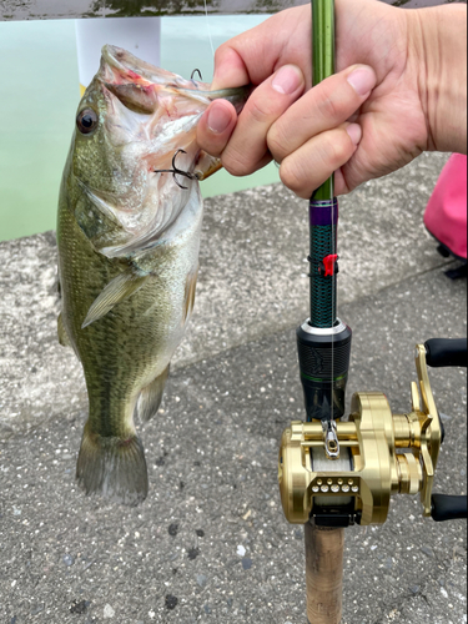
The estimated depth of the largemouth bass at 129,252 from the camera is 483 millimeters.
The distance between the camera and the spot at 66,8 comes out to 442 millimeters.
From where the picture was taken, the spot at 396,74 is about 466 millimeters away.
